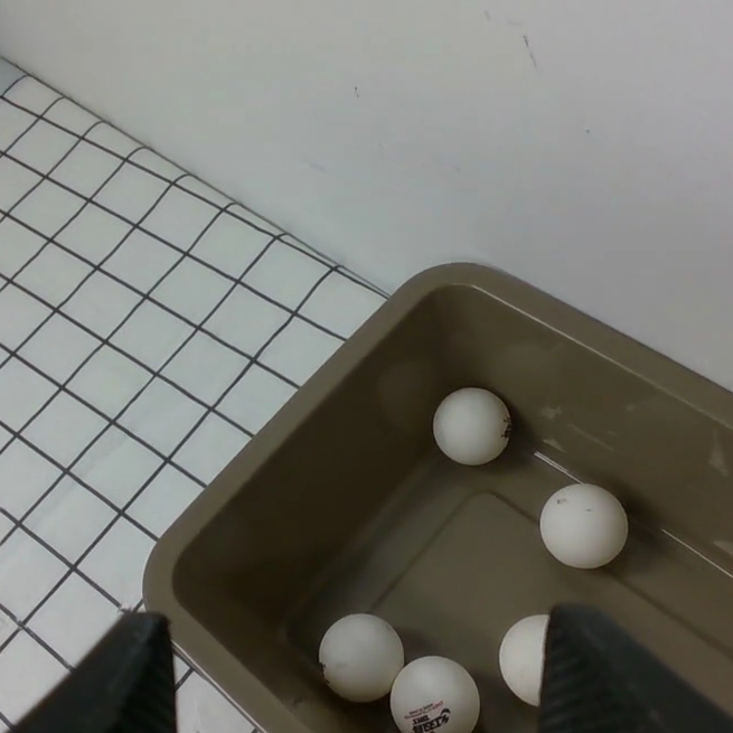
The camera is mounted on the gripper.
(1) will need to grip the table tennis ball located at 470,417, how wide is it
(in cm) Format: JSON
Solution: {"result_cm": 3.9}
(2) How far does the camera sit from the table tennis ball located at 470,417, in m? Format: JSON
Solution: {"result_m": 0.513}
